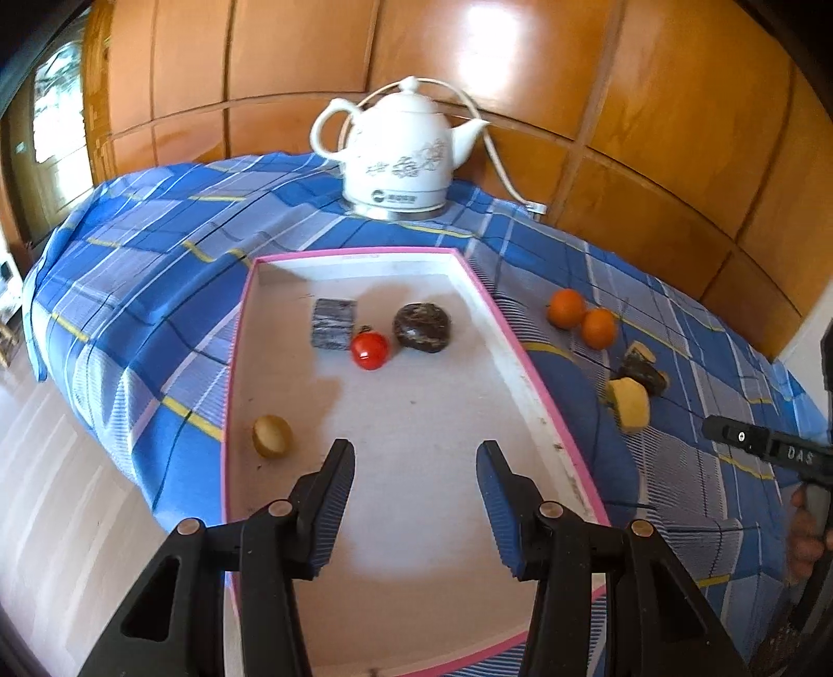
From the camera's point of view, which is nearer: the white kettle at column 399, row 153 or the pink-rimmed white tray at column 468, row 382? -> The pink-rimmed white tray
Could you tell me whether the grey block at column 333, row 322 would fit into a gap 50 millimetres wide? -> Yes
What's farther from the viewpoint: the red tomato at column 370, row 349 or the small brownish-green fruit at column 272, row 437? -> The red tomato
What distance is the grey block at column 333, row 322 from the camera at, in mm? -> 202 millimetres
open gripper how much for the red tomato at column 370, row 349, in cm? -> 2.6 centimetres
